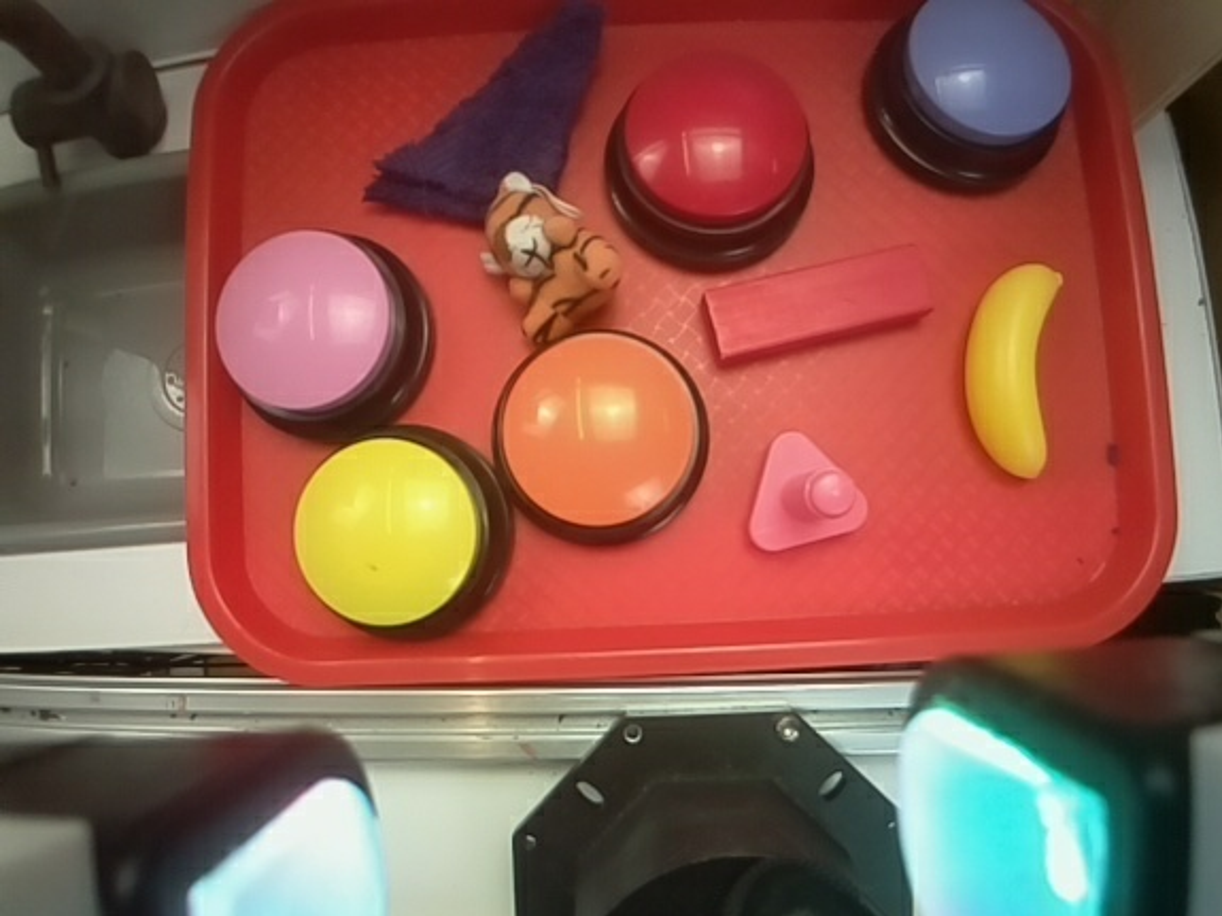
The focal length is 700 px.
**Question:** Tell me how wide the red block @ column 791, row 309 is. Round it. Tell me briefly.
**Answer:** Something like 3 cm.

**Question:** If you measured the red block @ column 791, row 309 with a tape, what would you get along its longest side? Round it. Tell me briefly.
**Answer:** close to 9 cm

